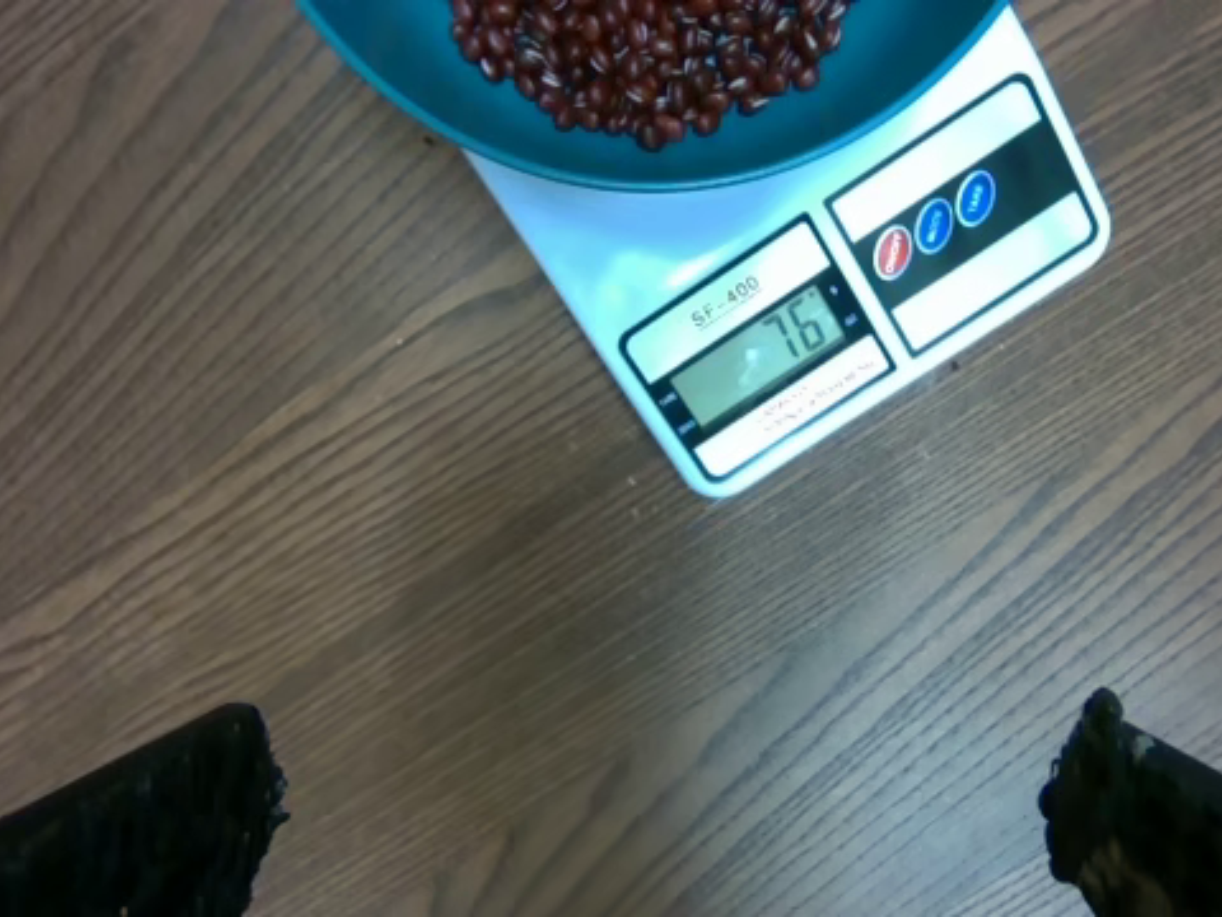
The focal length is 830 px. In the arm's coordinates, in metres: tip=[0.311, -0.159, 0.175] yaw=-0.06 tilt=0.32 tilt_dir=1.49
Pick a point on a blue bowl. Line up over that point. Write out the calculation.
Blue bowl: at (912, 36)
Going straight down, the gripper lands at: (672, 484)
Offset right in the image ~ 0.054 m
Offset up in the image ~ 0.117 m
Image right, in the arm's axes = (cos(yaw), sin(yaw)) = (cos(-0.06), sin(-0.06)) = (0.998, -0.060)
Image up, in the arm's axes = (-sin(yaw), cos(yaw)) = (0.060, 0.998)
Move = offset right * image right + offset up * image up = 0.054 * (0.998, -0.060) + 0.117 * (0.060, 0.998) = (0.061, 0.114) m
Goal = tip + move = (0.311, -0.159) + (0.061, 0.114) = (0.372, -0.045) m
Distance to move = sqrt(0.061**2 + 0.114**2) = 0.129 m
Lined up before moving (within 0.02 m)? 0.129 >= 0.02, so no
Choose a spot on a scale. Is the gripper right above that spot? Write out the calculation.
Scale: at (775, 294)
Going straight down, the gripper lands at: (672, 484)
Offset right in the image ~ 0.030 m
Offset up in the image ~ 0.062 m
Image right, in the arm's axes = (cos(yaw), sin(yaw)) = (cos(-0.06), sin(-0.06)) = (0.998, -0.060)
Image up, in the arm's axes = (-sin(yaw), cos(yaw)) = (0.060, 0.998)
Move = offset right * image right + offset up * image up = 0.030 * (0.998, -0.060) + 0.062 * (0.060, 0.998) = (0.034, 0.060) m
Goal = tip + move = (0.311, -0.159) + (0.034, 0.060) = (0.345, -0.099) m
Distance to move = sqrt(0.034**2 + 0.060**2) = 0.069 m
Lined up (within 0.02 m)? 0.069 >= 0.02, so no
